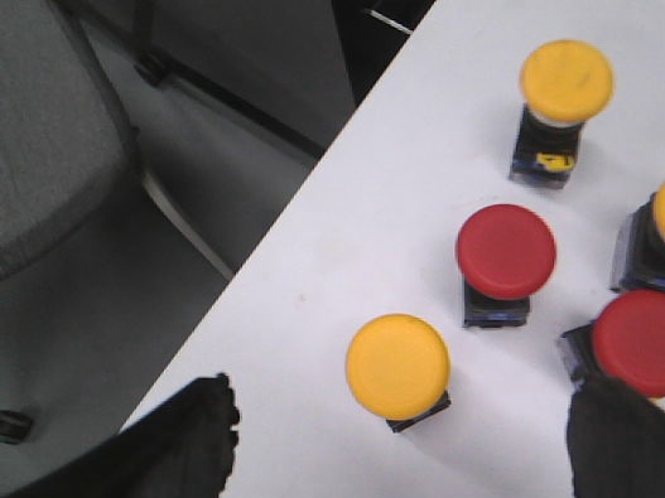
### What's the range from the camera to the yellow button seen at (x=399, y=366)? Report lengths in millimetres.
224 mm

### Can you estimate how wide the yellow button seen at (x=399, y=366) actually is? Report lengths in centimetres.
3.7 cm

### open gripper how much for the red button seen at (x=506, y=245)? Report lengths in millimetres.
37 mm

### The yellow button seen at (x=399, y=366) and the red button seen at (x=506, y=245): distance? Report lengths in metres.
0.061 m

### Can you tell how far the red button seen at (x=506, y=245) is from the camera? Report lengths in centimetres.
23.5 cm

